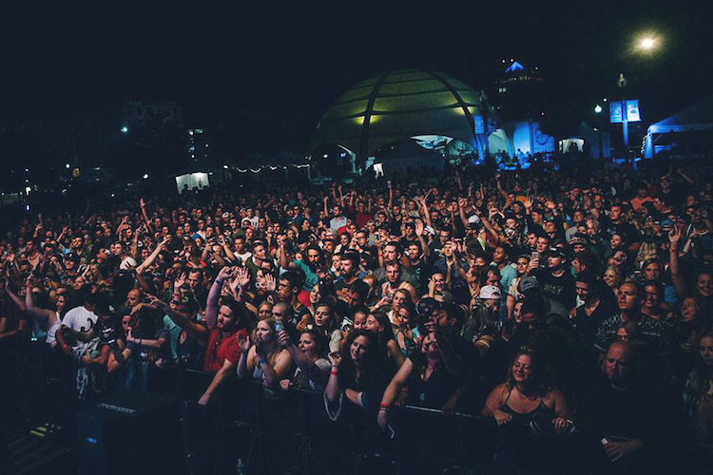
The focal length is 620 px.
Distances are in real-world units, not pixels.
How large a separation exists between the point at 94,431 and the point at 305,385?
5.69 ft

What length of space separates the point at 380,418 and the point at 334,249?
586 cm

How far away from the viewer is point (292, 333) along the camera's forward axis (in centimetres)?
592

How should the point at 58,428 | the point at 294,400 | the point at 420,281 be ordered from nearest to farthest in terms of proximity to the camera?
the point at 294,400, the point at 58,428, the point at 420,281

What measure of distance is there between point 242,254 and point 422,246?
134 inches

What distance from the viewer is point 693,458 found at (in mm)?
3602

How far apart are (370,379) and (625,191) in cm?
1073

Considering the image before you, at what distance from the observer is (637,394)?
4.12 metres

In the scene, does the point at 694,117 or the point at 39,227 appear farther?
the point at 694,117

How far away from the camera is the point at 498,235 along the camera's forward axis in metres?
10.3

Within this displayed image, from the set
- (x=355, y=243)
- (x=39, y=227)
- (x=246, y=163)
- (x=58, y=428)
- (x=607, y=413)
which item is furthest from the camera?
(x=246, y=163)

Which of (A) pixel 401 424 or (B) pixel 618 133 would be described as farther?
(B) pixel 618 133

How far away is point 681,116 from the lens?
68.3ft

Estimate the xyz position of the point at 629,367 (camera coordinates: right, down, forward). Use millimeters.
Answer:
(1845, 876, 4203)

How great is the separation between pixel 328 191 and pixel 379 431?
17.7 metres

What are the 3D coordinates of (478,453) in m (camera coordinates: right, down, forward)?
(0.84, 1.48, 4.27)

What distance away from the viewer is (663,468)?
12.2 ft

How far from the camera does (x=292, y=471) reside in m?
4.97

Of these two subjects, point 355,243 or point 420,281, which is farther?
point 355,243

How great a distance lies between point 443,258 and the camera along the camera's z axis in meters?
8.84

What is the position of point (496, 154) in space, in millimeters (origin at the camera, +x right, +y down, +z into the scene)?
(9255, -5490, 41094)

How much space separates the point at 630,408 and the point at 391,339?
2.07m

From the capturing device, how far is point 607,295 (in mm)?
6078
